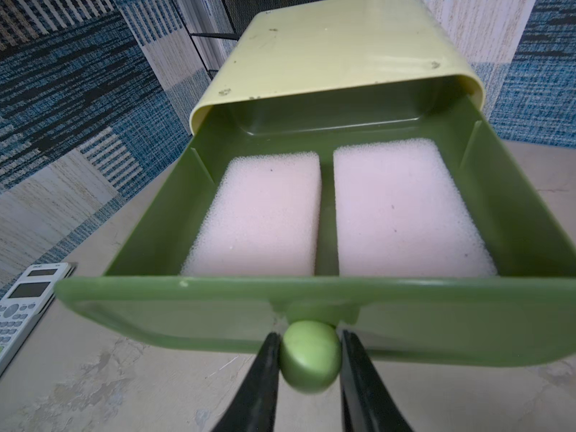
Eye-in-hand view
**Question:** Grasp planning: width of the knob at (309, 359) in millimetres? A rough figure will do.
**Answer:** Around 21 mm.

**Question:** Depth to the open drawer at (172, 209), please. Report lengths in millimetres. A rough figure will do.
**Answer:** Around 154 mm.

